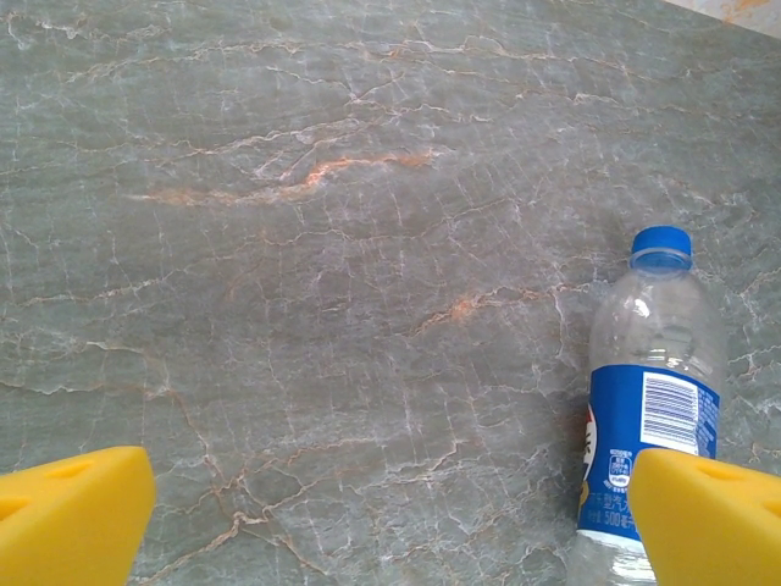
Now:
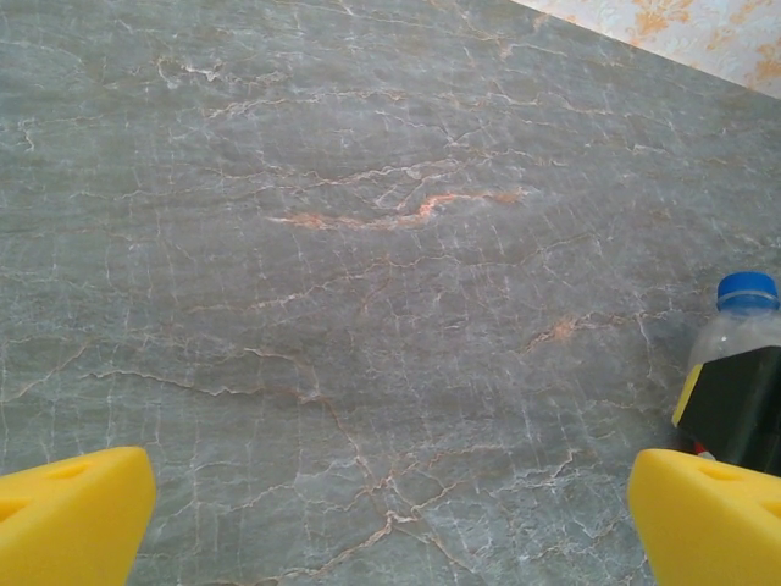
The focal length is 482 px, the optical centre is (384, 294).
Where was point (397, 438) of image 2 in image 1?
[253, 434]
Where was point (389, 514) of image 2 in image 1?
[237, 516]
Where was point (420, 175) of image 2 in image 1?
[312, 139]
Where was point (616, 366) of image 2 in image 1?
[521, 347]
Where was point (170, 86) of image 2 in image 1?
[21, 46]
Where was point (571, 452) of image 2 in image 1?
[456, 443]
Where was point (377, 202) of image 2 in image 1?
[258, 172]
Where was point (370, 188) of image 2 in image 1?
[251, 157]
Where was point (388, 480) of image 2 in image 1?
[239, 479]
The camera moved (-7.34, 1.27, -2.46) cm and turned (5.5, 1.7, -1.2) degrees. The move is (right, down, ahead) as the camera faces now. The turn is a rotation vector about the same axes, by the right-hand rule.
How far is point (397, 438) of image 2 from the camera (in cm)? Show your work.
Match in image 1: (253, 434)
Lens distortion: small
With the camera's turn undone = (253, 434) rotated by (-5.5, -1.7, 1.2) degrees = (229, 484)
Shift in x = 229 - 397 = -168 px
Pixels from centre = 229 - 384 = -155 px
Depth = (focal length × move right - pixels from centre × move ahead) / shift = (482 × (-7.34) - (-155) × (-2.46)) / (-168) = (-3537.88 - 381.3) / (-168) = -3919.18 / (-168) = 23.3 cm
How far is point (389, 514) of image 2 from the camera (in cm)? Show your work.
Match in image 1: (237, 516)
Lens distortion: small
With the camera's turn undone = (237, 516) rotated by (-5.5, -1.7, 1.2) degrees = (208, 574)
Shift in x = 208 - 389 = -181 px
Pixels from centre = 208 - 384 = -176 px
Depth = (focal length × move right - pixels from centre × move ahead) / shift = (482 × (-7.34) - (-176) × (-2.46)) / (-181) = (-3537.88 - 432.96) / (-181) = -3970.84 / (-181) = 21.9 cm
